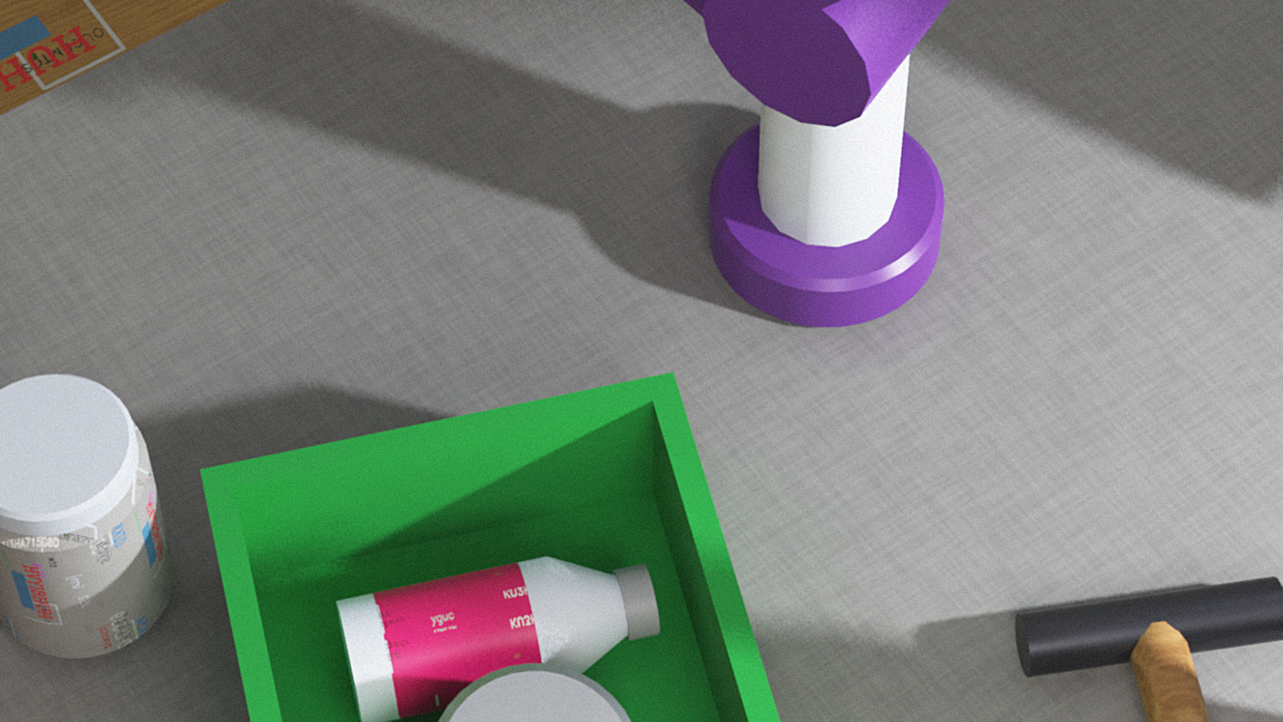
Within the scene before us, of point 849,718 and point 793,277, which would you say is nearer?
point 849,718

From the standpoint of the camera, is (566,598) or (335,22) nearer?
(566,598)

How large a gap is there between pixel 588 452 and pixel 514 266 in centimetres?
14.4

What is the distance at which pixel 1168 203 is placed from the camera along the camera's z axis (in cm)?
151.6

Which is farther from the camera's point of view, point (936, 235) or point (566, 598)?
point (936, 235)

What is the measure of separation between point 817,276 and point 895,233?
0.140 ft

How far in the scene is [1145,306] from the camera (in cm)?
148.3

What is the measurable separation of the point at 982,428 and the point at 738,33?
0.219 metres

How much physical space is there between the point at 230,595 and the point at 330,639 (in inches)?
3.22

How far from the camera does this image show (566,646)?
1.333m

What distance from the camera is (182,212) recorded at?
151.8cm

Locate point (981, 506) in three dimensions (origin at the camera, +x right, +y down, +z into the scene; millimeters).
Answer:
(147, 63, 1422)

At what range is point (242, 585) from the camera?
1.315m

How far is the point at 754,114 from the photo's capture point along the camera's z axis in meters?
1.548

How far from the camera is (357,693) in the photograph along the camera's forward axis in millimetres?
1323

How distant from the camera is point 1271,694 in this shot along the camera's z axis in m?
1.368

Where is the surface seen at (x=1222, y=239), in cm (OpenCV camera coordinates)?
(26.6, -5.6, 150.4)

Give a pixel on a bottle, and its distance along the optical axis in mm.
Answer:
(486, 629), 1328 mm
